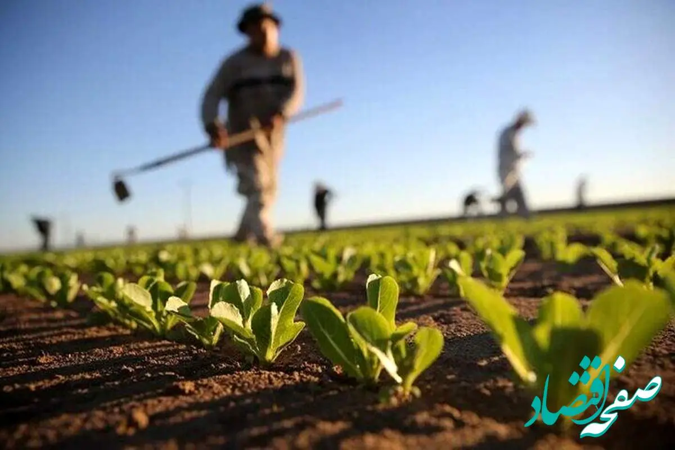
The real width of the trousers at (256,196) is roughly 0.35m.
